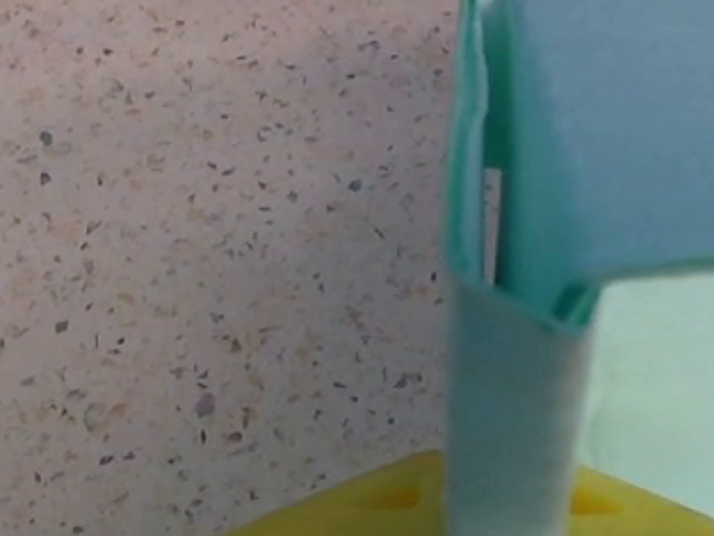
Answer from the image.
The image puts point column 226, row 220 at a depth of 22.2 cm.
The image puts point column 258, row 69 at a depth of 24.0 cm.
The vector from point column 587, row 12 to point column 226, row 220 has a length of 16.5 cm.
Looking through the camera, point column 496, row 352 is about 4.5 cm away.
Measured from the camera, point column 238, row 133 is 23.2 cm away.
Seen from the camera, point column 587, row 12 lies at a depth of 6.5 cm.
